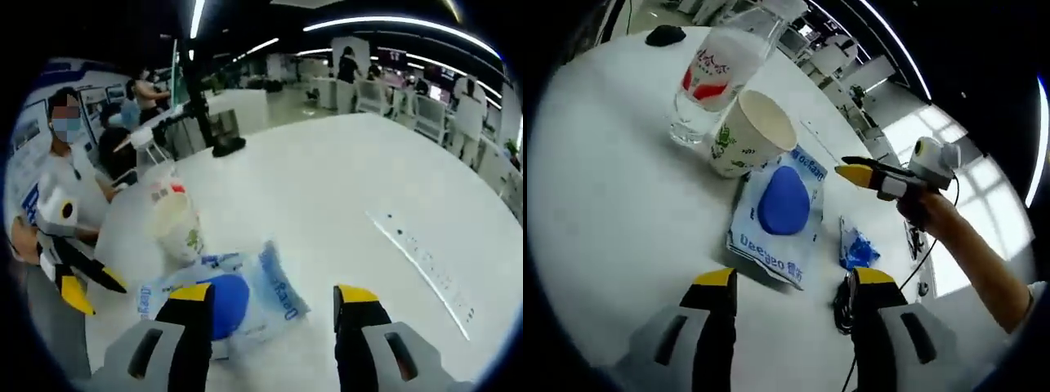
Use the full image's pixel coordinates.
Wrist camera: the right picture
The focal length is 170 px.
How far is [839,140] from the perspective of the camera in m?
0.590

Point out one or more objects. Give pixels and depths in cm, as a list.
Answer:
- blue-and-white packet (779, 214): 20.6 cm

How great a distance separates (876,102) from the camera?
4995 mm

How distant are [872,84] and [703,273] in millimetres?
6517

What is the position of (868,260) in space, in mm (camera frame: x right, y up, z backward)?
(168, -147, -341)

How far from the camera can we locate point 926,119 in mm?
3168

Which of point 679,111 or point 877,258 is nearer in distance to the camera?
point 679,111

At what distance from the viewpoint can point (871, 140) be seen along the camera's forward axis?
3.086 meters

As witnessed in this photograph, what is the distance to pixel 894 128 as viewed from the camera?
389.7 cm

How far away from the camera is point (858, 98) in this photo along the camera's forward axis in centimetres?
299.4

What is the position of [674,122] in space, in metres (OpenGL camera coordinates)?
(-0.118, 0.072, -0.129)

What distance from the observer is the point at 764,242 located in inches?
6.94

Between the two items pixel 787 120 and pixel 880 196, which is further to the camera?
pixel 880 196

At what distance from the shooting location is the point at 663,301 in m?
0.085

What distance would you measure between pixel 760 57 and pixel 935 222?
0.956 feet

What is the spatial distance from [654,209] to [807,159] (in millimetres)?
238

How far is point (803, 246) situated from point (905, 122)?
5035 mm

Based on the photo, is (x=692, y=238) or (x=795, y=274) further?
(x=795, y=274)
